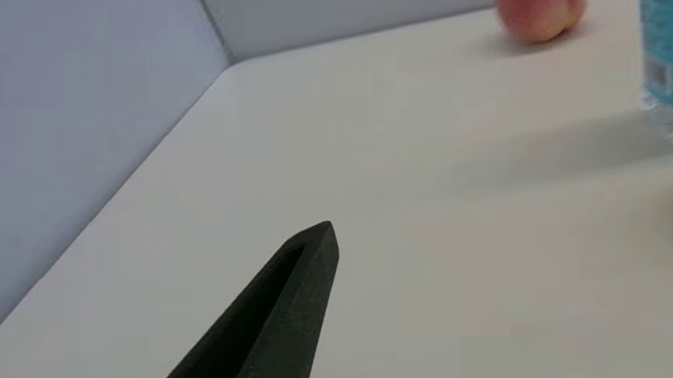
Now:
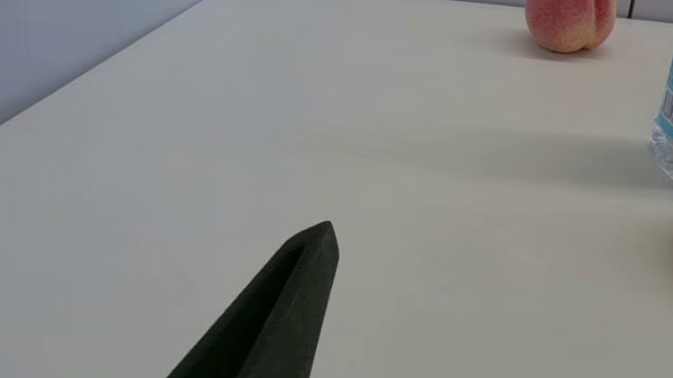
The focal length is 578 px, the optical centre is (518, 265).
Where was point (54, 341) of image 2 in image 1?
out of view
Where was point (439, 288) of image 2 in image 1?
[459, 315]
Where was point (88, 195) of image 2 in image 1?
[136, 306]
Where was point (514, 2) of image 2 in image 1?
[488, 3]
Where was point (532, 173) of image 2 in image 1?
[531, 174]
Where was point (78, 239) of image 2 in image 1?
[134, 350]
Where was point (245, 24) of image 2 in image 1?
[244, 103]
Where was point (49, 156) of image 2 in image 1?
[99, 278]
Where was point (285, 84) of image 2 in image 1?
[288, 151]
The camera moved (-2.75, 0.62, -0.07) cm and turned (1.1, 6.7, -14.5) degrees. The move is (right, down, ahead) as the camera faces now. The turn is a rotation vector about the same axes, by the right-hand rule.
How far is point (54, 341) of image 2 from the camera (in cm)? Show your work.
Same point in image 1: out of view, so can't triangulate
Estimated depth ~ 21.9 cm
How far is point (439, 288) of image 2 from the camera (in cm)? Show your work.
Same point in image 1: (459, 315)
Lens distortion: small
Without the rotation = (459, 315) rotated by (-1.1, -6.7, 14.5) degrees = (378, 302)
Disparity in x = 378 - 439 = -61 px
Pixels from centre = 378 - 518 = -140 px
Depth = (focal length * move right - pixels from centre * move ahead) / disparity = (578 * (-2.75) - (-140) * (-0.07)) / (-61) = (-1589.5 - 9.8) / (-61) = -1599.3 / (-61) = 26.2 cm
